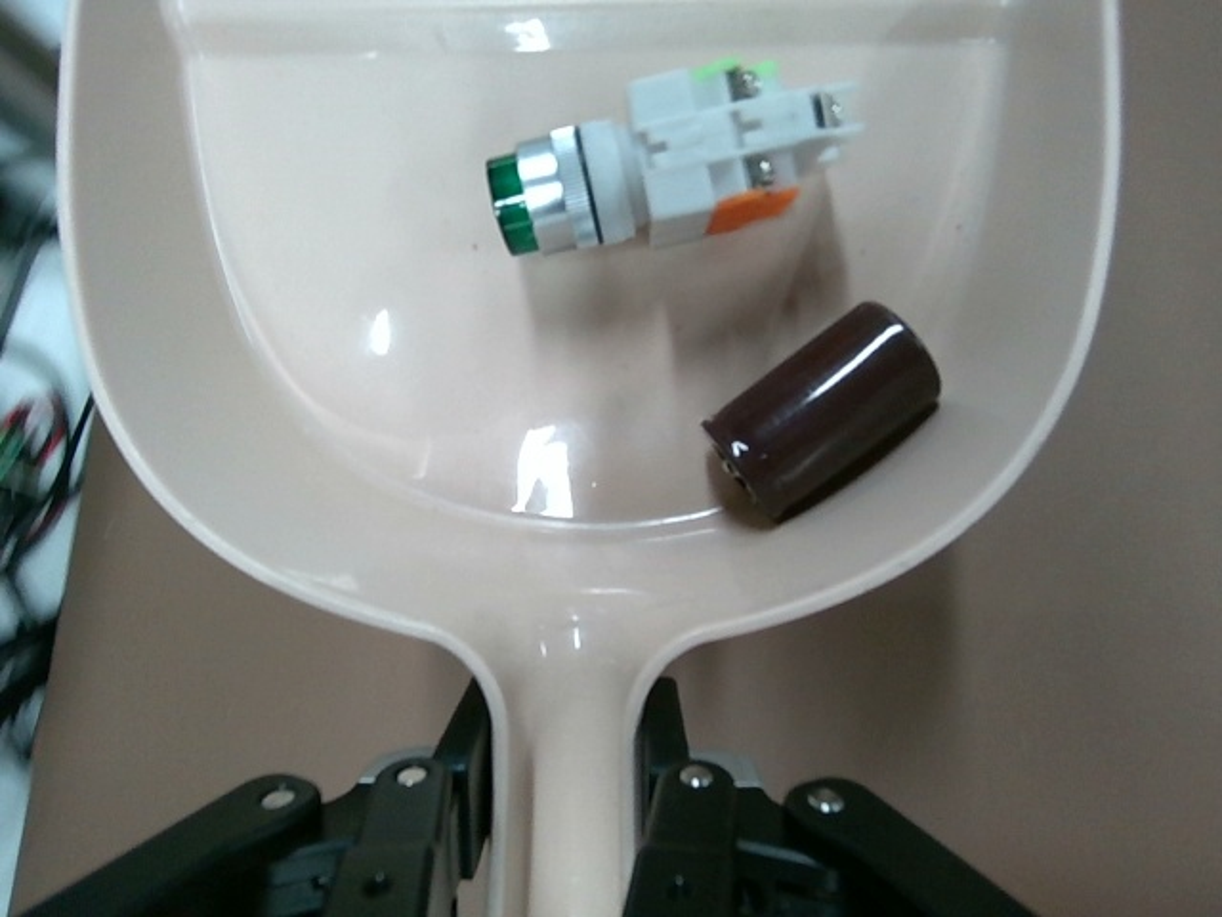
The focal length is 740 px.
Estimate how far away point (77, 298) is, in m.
0.158
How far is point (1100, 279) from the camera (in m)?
0.163
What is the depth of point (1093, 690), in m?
0.319
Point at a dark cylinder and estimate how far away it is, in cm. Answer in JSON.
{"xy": [829, 411], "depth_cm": 18.2}
